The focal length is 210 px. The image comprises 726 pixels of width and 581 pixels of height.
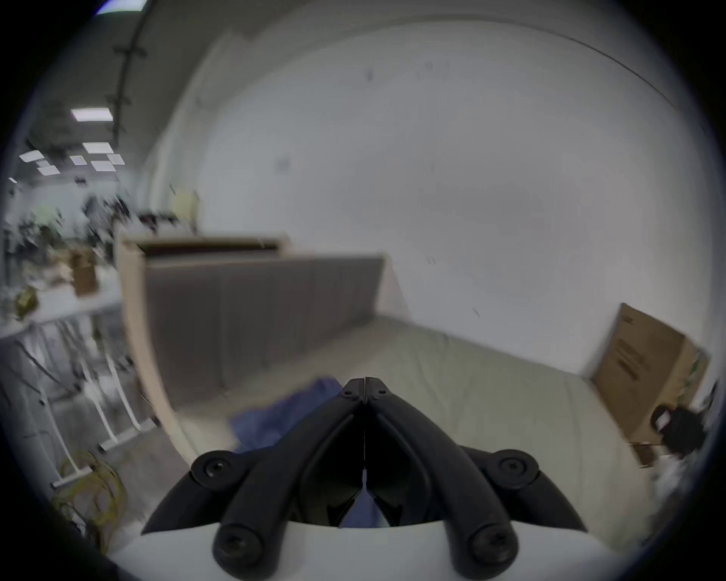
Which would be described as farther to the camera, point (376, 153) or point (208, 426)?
point (376, 153)

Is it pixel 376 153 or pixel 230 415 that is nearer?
pixel 230 415

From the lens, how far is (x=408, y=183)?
1134 mm

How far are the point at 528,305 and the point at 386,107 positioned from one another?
1.494 metres

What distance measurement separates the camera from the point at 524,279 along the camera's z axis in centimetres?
92.8

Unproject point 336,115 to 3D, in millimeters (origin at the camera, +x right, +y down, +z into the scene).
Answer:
(-202, -1320, 1249)

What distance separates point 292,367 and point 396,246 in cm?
89.1

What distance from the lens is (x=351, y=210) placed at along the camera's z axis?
132.5 centimetres

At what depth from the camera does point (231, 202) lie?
1.956 meters

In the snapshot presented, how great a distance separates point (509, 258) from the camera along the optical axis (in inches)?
37.42

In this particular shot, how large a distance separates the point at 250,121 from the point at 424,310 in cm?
261.7

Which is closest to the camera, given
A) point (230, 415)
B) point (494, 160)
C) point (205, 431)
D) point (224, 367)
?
point (205, 431)

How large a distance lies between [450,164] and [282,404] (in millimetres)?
1319

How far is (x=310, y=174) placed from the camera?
1.425m

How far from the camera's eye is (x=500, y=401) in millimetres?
580

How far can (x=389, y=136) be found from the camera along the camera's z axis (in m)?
1.122

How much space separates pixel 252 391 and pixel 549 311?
136.6 centimetres

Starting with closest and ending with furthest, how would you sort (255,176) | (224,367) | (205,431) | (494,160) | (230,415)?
1. (205,431)
2. (230,415)
3. (224,367)
4. (494,160)
5. (255,176)

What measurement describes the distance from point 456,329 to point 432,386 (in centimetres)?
58.8

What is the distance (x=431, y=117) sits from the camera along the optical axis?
3.223ft

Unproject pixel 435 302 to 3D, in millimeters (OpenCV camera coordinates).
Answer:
(407, 64, 1178)

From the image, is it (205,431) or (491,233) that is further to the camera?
(491,233)

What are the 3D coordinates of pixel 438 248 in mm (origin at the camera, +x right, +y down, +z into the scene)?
(413, -235, 1123)
